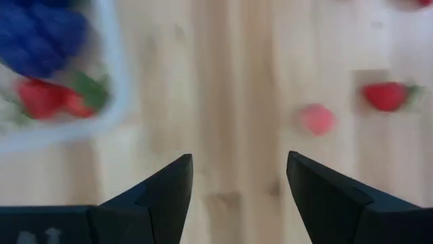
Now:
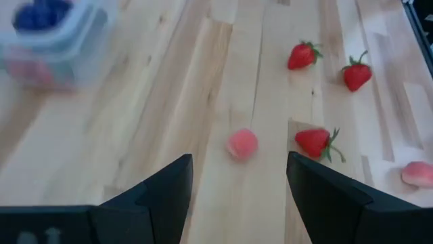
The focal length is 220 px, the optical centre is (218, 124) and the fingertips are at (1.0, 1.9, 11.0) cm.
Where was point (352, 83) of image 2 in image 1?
out of view
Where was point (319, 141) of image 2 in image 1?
[393, 98]
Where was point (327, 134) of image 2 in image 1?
[403, 87]
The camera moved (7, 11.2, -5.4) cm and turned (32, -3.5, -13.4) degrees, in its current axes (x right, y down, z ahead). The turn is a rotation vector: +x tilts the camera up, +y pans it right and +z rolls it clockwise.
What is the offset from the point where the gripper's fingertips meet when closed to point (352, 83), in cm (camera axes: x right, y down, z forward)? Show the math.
Match in image 1: out of view, so can't triangulate
Depth: about 29.2 cm
Right of the camera = (x - centre x) * depth / focal length = (352 - 218) * 29.2 / 220 = 17.8 cm
Down from the camera = (y - centre y) * depth / focal length = (83 - 124) * 29.2 / 220 = -5.4 cm
From the fingertips = (right, down, depth) - fingertips = (17.8, -5.4, 29.2) - (1.0, 1.9, 11.0) = (16.8, -7.3, 18.2) cm
Between the fingers? no
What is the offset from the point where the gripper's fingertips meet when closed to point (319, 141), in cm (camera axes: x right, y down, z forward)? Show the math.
Match in image 1: (393, 98)
Lens distortion: small
Corrected for the turn = (393, 98) rotated by (-32, 3.5, 13.4) degrees = (433, 285)
Shift in y = 285 - 141 = 144 px
Pixels from centre = 285 - 124 = 161 px
Depth = (focal length * move down - pixels from centre * move ahead) / shift = (220 * 11.2 - 161 * (-5.4)) / 144 = (2464 - (-869.4)) / 144 = 3333.4 / 144 = 23.1 cm
Right of the camera = (x - centre x) * depth / focal length = (319 - 218) * 23.1 / 220 = 10.6 cm
Down from the camera = (y - centre y) * depth / focal length = (141 - 124) * 23.1 / 220 = 1.8 cm
From the fingertips = (right, down, depth) - fingertips = (10.6, 1.8, 23.1) - (1.0, 1.9, 11.0) = (9.6, -0.1, 12.1) cm
Between the fingers? no
